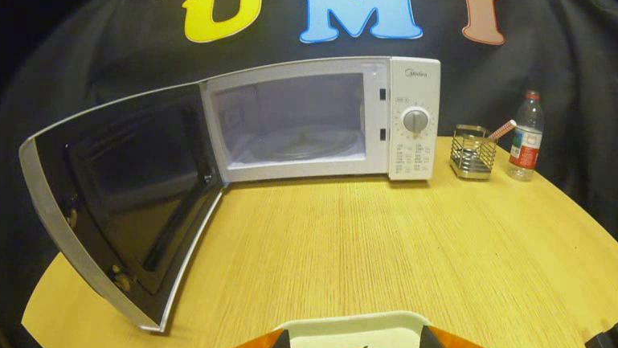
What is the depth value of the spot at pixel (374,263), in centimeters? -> About 29 cm.
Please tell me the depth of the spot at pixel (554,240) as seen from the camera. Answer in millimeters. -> Close to 253 mm.
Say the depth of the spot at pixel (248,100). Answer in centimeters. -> It's 44 cm away.
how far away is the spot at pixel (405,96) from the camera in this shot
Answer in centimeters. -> Its depth is about 37 cm.
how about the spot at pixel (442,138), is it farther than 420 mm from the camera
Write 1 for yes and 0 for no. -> 1
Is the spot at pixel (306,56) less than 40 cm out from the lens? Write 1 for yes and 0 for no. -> 0
